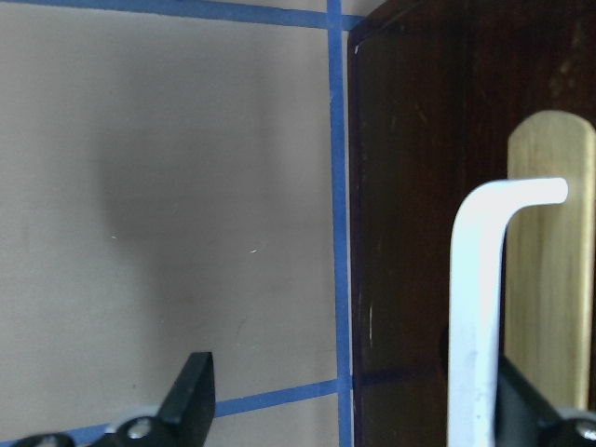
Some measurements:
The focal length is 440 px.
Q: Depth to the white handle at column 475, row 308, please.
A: Around 12.8 centimeters
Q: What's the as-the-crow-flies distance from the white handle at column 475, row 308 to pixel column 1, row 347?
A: Around 24.0 centimeters
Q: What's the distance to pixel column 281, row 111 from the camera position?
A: Around 27.1 centimeters
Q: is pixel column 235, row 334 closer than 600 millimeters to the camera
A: Yes
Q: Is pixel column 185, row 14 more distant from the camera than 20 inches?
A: No
